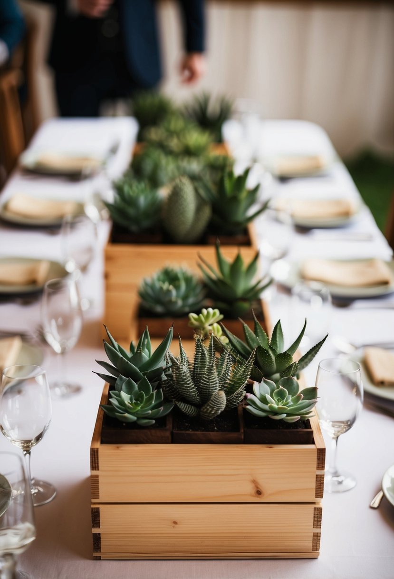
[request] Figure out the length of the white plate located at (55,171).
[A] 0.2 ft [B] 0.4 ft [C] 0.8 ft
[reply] [C]
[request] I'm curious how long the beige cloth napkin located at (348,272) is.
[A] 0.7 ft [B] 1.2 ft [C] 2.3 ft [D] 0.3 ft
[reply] [A]
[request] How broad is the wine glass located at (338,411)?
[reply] 0.2 ft
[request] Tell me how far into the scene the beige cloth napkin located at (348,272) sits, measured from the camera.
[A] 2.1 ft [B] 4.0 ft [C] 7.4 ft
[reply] [C]
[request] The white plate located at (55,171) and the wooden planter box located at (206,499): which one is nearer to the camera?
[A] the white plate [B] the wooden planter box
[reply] [B]
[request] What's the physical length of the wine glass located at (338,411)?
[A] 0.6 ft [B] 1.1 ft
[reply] [A]
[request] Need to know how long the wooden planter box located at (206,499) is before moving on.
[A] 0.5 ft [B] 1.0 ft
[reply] [B]
